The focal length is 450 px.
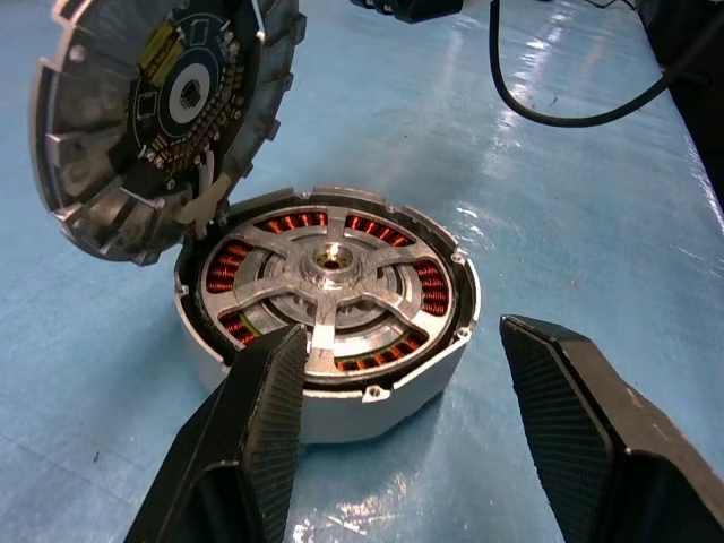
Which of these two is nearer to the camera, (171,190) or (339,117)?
(171,190)

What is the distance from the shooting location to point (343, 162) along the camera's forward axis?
0.268 meters

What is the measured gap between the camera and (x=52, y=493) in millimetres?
119

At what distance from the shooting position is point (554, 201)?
10.49 inches

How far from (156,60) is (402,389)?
0.314ft

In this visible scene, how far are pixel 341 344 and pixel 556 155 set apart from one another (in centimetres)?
25.8

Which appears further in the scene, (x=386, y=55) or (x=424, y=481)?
(x=386, y=55)

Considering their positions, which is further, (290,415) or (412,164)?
(412,164)

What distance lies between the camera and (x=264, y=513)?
0.067 m

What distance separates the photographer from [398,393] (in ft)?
0.376

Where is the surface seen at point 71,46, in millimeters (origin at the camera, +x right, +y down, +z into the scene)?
(-51, -41, 77)

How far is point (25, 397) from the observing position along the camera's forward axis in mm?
138

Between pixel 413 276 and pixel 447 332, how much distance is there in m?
0.023

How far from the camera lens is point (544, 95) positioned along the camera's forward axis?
382 mm

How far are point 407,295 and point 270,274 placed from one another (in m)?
0.043

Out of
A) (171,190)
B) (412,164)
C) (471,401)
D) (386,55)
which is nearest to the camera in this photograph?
(171,190)

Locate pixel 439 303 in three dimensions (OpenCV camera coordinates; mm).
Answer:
(24, 8, 138)

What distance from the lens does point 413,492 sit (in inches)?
5.14

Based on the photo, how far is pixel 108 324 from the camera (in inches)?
6.50

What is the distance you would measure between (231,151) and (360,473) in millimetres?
105

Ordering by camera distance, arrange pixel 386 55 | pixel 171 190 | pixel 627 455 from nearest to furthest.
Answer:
pixel 627 455 → pixel 171 190 → pixel 386 55

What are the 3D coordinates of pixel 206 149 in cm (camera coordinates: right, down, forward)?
(-4.4, -3.7, 12.7)

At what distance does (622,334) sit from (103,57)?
20.9 cm
